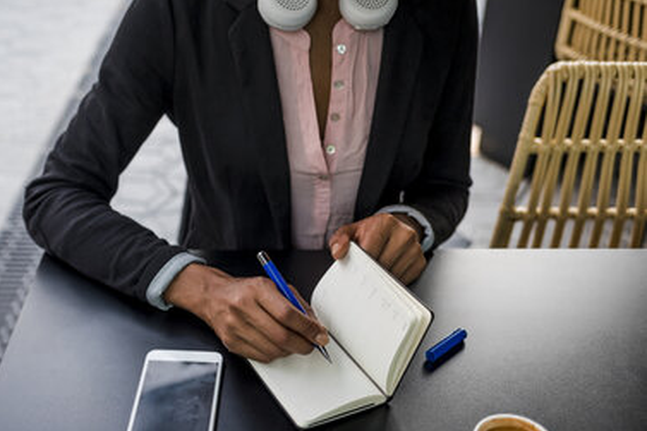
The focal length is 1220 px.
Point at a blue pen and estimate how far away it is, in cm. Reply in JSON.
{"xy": [285, 291], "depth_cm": 112.7}
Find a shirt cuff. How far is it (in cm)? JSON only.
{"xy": [169, 277], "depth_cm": 115.6}
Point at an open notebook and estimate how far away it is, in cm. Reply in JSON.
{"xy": [354, 344], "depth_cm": 108.7}
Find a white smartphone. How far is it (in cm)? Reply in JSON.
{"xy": [174, 414], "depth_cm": 105.4}
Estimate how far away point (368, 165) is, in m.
1.343
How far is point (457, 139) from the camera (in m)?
1.389
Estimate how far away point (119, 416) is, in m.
1.056
